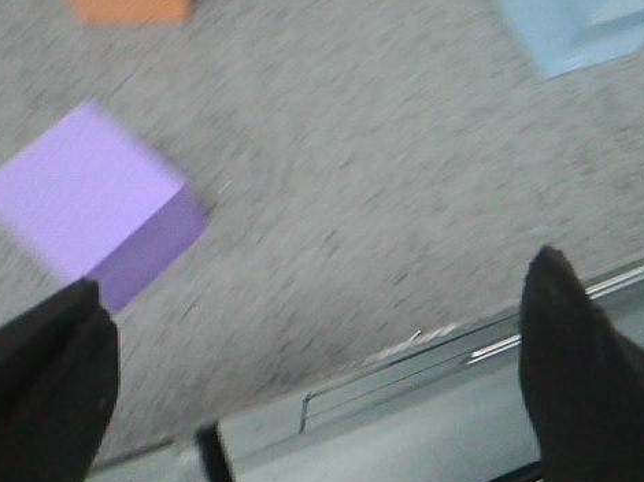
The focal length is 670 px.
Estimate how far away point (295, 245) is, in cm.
32.7
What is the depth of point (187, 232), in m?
0.309
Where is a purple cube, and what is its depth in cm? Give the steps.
Pixel: (100, 208)
Edges: (30, 145), (164, 267)
Size in pixels = √((164 − 30)² + (267 − 145)²) = 181 px
Actual size ≈ 7.9 cm
Depth = focal length × actual size ÷ size in pixels = 670 × 7.9 ÷ 181 = 29.2 cm
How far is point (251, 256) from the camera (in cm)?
32.4
